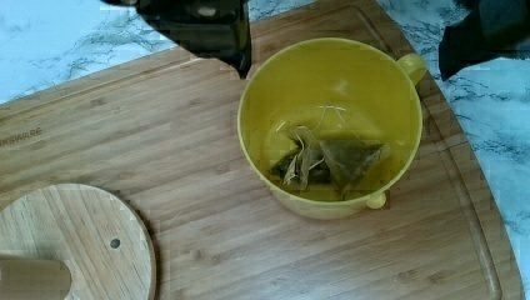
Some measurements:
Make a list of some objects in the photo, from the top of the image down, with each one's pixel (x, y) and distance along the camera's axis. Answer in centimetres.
- yellow plastic cup: [335, 85], 28.2 cm
- wooden cutting board: [156, 133], 32.7 cm
- tea bag: [348, 161], 27.7 cm
- tea bag: [304, 165], 27.9 cm
- wooden paper towel holder: [68, 240], 27.6 cm

